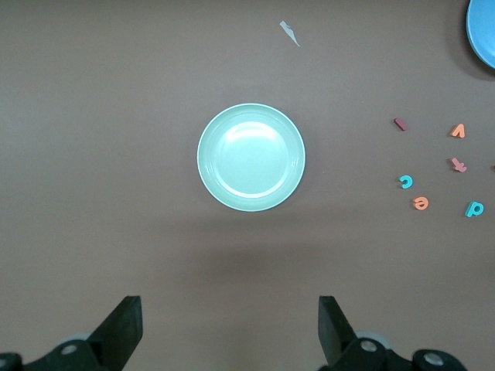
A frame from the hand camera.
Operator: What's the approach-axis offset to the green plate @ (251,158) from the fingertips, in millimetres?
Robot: The green plate @ (251,158) is 409 millimetres ahead.
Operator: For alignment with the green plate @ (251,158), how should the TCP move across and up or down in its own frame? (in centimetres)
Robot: You'd move 1.3 centimetres right and 8.5 centimetres up.
